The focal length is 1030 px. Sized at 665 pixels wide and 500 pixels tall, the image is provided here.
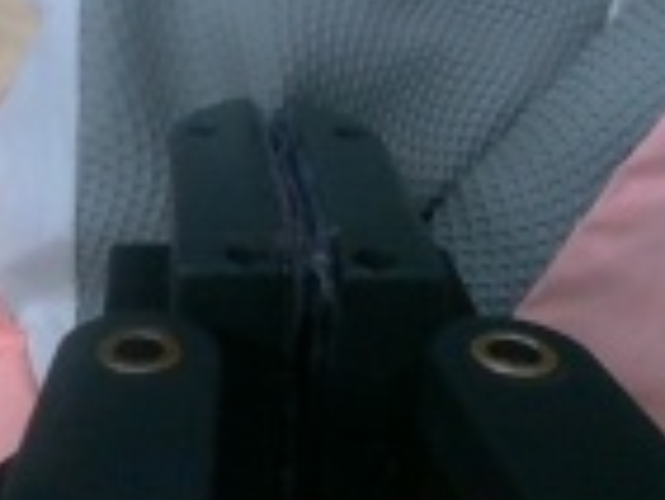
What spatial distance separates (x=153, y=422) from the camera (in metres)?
0.064

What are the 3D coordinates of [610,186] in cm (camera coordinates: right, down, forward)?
(3.0, -0.7, 11.7)

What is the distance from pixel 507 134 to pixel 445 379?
0.208 feet

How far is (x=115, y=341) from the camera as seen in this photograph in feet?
0.236

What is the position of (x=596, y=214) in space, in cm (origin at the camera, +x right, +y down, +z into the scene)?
(2.8, -0.4, 11.7)

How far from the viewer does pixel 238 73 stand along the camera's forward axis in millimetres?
125

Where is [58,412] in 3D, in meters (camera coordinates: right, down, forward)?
(-0.017, 0.010, 0.064)

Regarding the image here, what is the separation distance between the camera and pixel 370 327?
79mm

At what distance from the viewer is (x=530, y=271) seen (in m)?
0.118

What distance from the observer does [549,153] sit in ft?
0.396

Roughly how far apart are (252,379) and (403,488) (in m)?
0.014

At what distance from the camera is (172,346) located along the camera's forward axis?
71 mm

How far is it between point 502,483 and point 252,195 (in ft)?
0.117

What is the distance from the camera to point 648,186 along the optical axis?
11.7 centimetres

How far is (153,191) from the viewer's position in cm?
11.4

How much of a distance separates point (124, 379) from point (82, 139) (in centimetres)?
5.6
